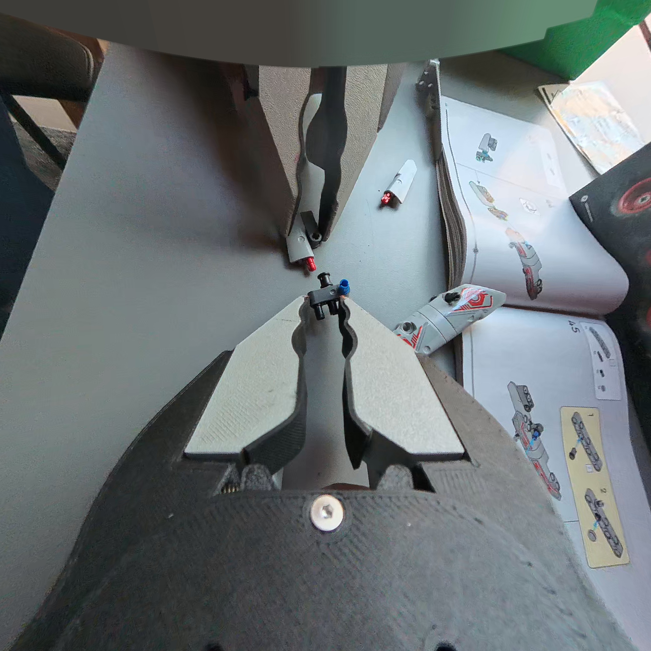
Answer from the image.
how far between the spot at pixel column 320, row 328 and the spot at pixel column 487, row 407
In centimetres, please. Roughly 11.1 centimetres
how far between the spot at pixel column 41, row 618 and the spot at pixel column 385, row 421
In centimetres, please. Roughly 6.8 centimetres
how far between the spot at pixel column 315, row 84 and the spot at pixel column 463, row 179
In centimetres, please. Roughly 12.2 centimetres
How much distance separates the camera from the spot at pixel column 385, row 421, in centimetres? Roughly 7.1 centimetres
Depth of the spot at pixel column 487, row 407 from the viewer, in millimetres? Roughly 164 millimetres
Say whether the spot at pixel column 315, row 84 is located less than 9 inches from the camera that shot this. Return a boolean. True
